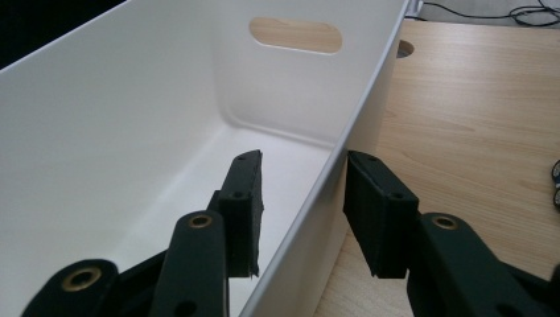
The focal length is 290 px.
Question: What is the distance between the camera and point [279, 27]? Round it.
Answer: About 47 cm.

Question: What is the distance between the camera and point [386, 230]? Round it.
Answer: About 8 cm.

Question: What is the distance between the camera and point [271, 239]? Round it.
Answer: About 22 cm.

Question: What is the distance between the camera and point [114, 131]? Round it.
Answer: About 21 cm.

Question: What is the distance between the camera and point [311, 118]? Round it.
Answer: About 28 cm.

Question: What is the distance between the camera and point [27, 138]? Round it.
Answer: About 17 cm.

